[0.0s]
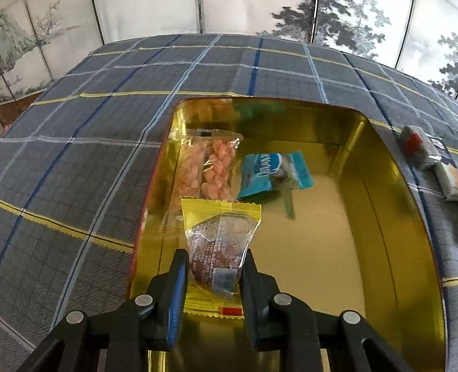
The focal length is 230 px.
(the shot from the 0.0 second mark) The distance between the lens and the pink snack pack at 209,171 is 17.5 cm.
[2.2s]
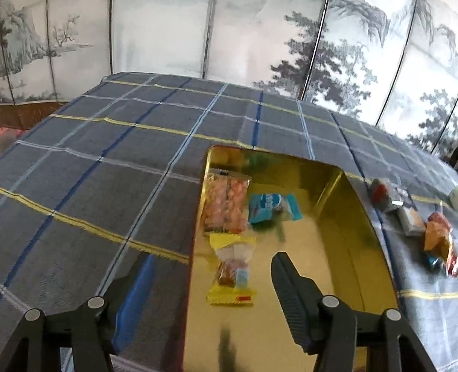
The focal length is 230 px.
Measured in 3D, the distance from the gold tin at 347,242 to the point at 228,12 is 105.5 cm.
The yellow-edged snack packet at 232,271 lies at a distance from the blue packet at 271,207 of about 8.7 cm.
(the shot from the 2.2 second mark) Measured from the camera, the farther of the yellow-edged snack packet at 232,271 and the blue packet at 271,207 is the blue packet.
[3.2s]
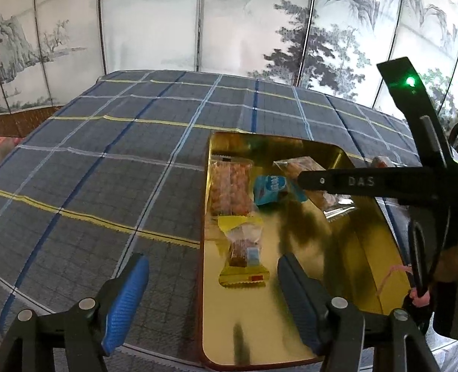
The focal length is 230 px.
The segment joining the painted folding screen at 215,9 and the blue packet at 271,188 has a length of 101.4 cm.
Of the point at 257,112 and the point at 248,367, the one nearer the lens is the point at 248,367.
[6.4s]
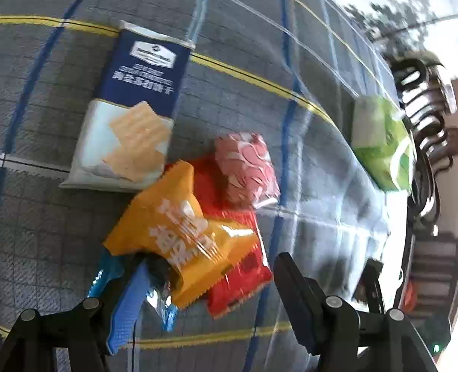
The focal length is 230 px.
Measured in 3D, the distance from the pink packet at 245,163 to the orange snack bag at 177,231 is 5.8 cm.
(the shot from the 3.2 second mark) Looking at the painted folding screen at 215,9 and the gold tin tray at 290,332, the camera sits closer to the gold tin tray.
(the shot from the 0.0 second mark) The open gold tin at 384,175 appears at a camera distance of 16.3 cm.
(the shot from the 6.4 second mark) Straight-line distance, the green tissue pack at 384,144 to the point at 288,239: 18.0 cm.
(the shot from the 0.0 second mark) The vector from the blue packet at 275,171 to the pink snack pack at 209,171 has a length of 4.9 cm.
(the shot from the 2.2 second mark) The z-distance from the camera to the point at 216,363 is 13.8 cm.
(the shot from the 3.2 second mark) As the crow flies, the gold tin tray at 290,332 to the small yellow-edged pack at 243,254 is 8.0 cm.
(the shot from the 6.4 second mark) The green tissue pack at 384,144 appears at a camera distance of 24.2 cm.
